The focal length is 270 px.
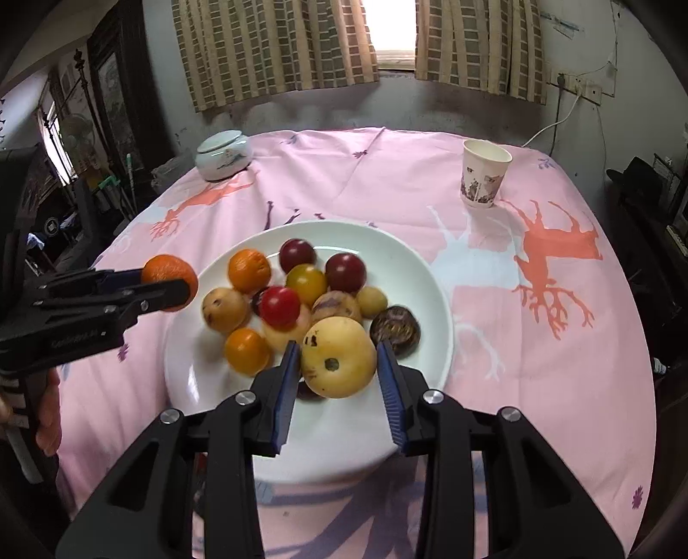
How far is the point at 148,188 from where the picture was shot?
128.6cm

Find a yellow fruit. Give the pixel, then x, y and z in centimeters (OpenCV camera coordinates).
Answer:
(339, 363), at (0.0, 3.3, 10.4)

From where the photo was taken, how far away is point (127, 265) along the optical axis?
35.5 cm

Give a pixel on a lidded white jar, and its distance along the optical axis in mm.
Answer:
(223, 155), 471 mm

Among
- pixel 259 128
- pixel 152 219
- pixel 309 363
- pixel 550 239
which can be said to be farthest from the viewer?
pixel 259 128

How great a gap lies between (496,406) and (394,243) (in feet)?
0.582

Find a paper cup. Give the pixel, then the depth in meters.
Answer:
(484, 178), 0.290 meters

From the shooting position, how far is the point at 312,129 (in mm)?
1047

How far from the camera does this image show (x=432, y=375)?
6.77 inches

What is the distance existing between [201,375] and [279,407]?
7.15 inches

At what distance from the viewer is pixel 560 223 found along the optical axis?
0.270 metres

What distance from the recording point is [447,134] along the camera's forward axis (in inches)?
19.72

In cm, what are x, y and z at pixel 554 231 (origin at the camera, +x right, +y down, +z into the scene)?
(28.6, -6.7, 26.5)

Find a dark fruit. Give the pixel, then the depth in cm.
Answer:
(395, 331), 19.7 cm

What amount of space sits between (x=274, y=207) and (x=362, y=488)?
366 mm

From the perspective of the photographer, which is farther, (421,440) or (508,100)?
(508,100)

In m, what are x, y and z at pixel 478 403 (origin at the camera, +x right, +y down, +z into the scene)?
(0.108, 0.095, 0.170)

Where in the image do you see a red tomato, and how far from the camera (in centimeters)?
(278, 304), 18.9 centimeters

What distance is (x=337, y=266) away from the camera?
233mm

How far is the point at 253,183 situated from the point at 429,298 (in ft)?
1.310

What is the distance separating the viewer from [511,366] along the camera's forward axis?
0.599ft

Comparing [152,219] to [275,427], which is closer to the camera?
[275,427]
